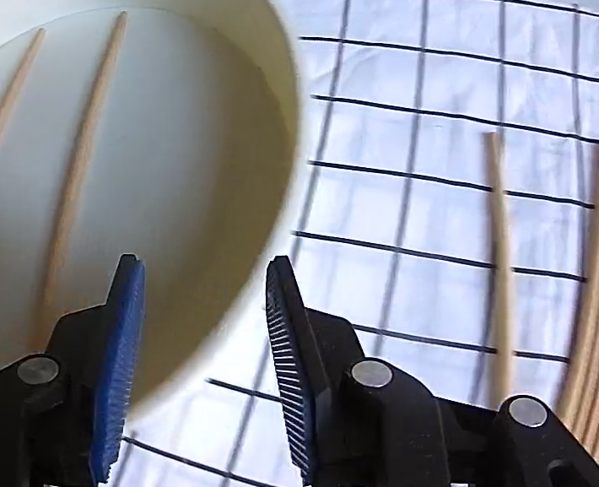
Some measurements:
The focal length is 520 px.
checked cloth pixel: (455, 53)
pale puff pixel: not in the image
real distance the spot at (25, 22) to the spot at (553, 73): 33 centimeters
